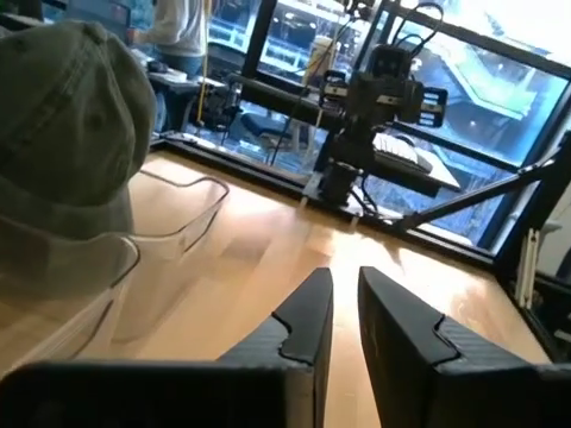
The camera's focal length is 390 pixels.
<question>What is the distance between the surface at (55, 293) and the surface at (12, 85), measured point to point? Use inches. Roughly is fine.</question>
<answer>7 in</answer>
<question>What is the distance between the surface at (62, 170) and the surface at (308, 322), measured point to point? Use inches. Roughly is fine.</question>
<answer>11 in</answer>
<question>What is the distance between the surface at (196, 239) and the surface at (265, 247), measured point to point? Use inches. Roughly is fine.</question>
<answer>8 in</answer>
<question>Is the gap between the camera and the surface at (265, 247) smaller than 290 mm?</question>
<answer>no</answer>
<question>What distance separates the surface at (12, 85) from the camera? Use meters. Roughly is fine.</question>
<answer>0.26 m</answer>
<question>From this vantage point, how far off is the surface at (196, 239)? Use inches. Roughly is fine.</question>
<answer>14 in</answer>
